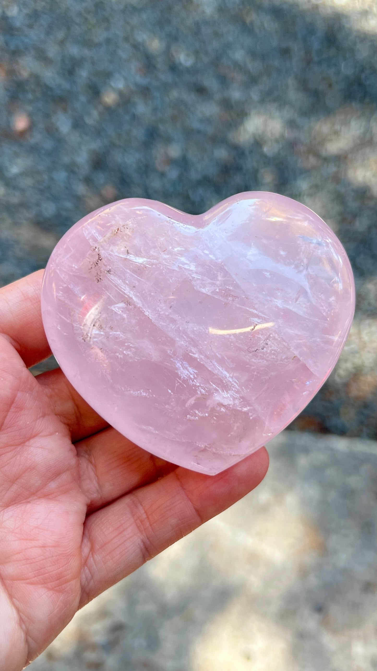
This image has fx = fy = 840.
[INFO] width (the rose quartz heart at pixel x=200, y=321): 84 mm
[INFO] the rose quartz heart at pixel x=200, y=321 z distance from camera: 230 mm
